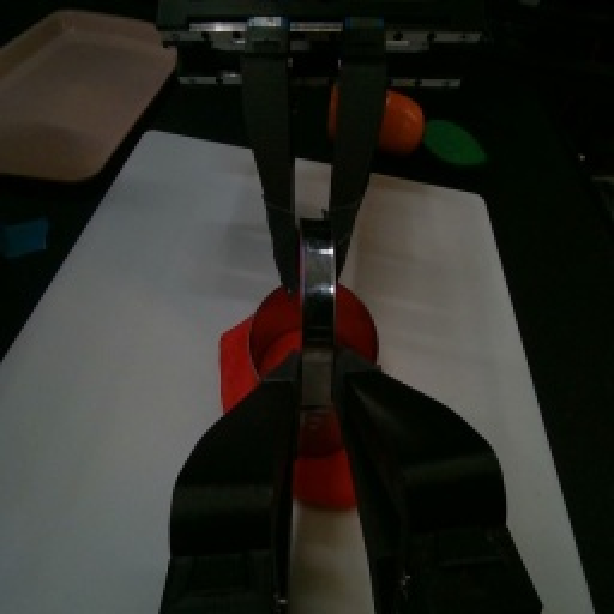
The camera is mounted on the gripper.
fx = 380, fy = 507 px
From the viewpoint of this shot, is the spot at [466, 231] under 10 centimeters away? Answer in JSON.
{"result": false}
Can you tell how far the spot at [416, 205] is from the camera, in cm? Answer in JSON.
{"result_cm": 27.6}
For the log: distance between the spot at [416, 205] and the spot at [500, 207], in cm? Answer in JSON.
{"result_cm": 7.1}
